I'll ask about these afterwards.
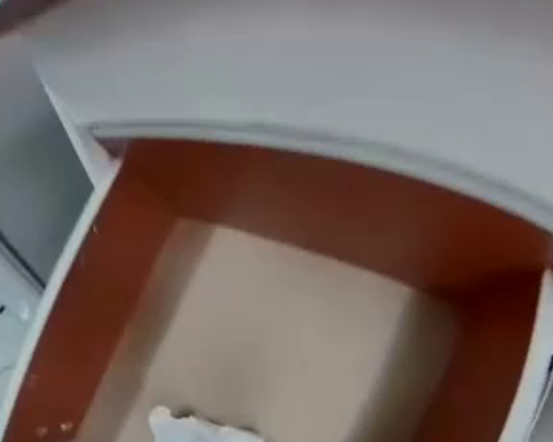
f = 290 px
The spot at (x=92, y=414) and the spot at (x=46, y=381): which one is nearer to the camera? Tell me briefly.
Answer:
The spot at (x=46, y=381), I think.
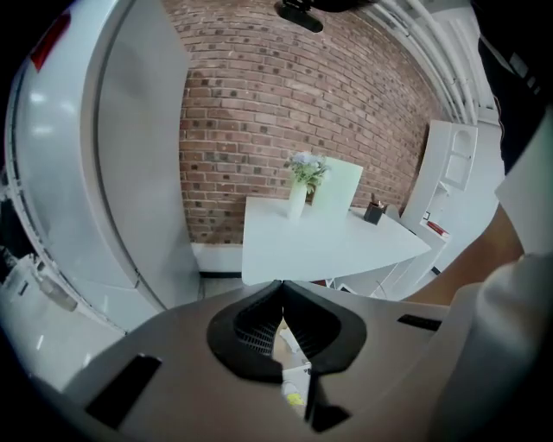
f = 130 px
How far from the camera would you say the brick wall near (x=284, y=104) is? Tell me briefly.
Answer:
Its depth is about 0.578 m.
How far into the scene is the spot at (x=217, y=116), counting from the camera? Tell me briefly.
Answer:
Maybe 0.540 m.
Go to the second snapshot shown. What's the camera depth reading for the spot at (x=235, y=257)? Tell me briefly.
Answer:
About 1.009 m.
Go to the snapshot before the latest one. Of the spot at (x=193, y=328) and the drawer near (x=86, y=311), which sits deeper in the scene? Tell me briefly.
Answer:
Farther: the spot at (x=193, y=328)
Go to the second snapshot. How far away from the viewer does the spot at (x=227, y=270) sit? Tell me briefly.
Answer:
Maybe 1.070 m.
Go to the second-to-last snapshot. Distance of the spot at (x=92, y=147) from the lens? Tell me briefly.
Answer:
About 0.199 m.
